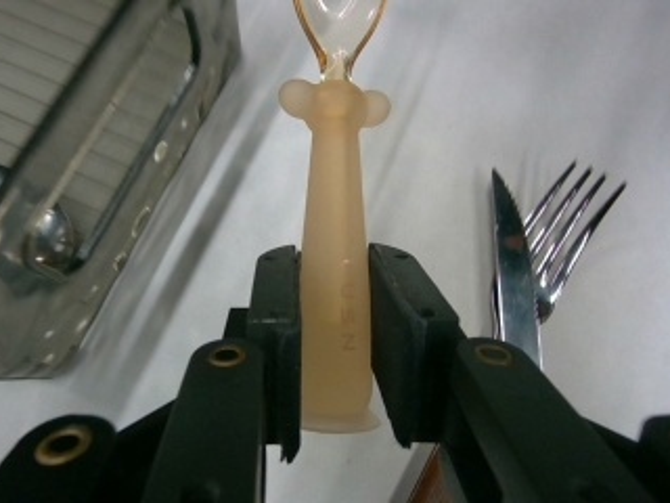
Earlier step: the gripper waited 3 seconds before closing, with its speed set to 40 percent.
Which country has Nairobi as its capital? Kenya.
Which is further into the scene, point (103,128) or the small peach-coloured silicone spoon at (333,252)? Point (103,128)
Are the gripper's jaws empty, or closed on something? Closed on something.
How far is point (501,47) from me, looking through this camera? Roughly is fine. Around 201 mm
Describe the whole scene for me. A black gripper holds a peach-coloured handle with a clear amber end above a white surface. A knife and fork lie together on the right, and a see-through grey container with a shiny metal item in it is on the left.
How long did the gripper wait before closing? It waited 3 seconds before closing.
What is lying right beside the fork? A metal knife.
